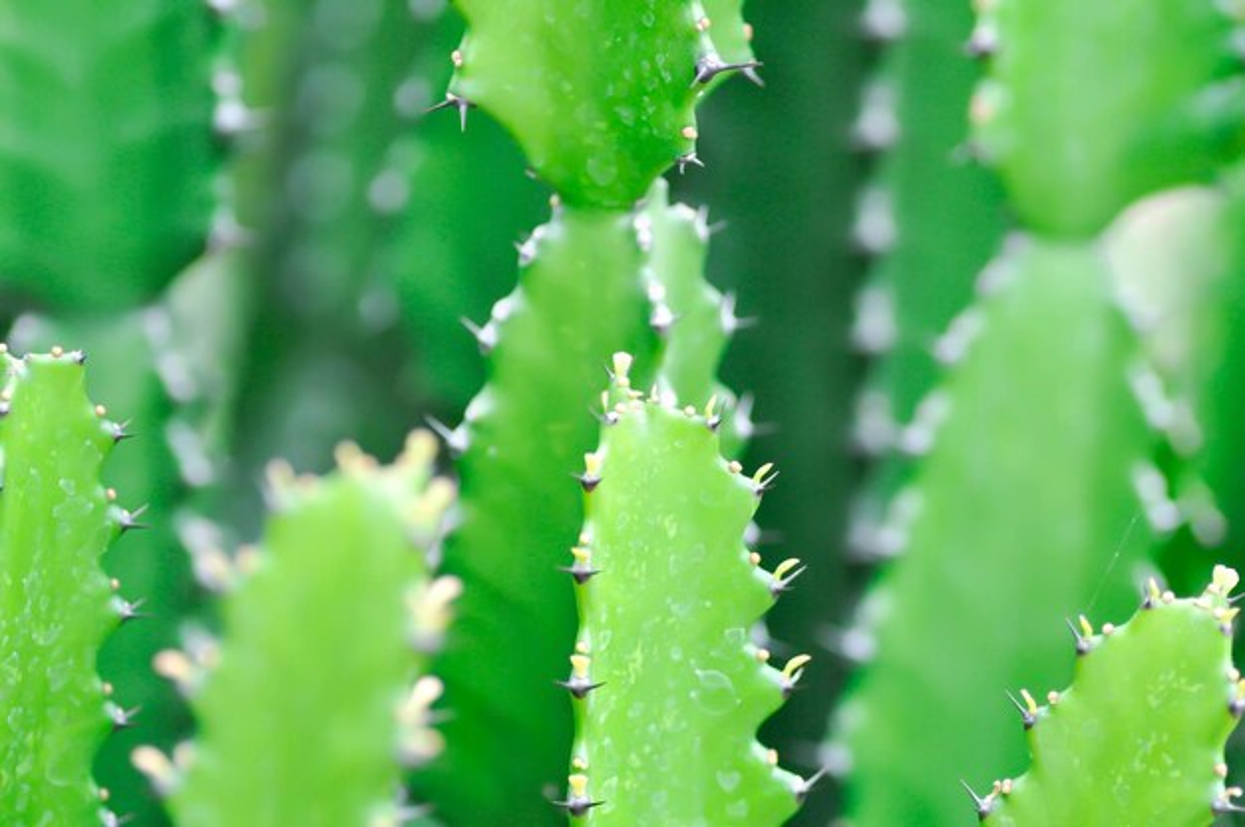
Can you tell whether the green stem segment at (673,629) is broader than 0.034 m? Yes or no?
Yes

Tell me the distance from the viewpoint to the green stem segment at (673,629). Measure in metres.
0.657

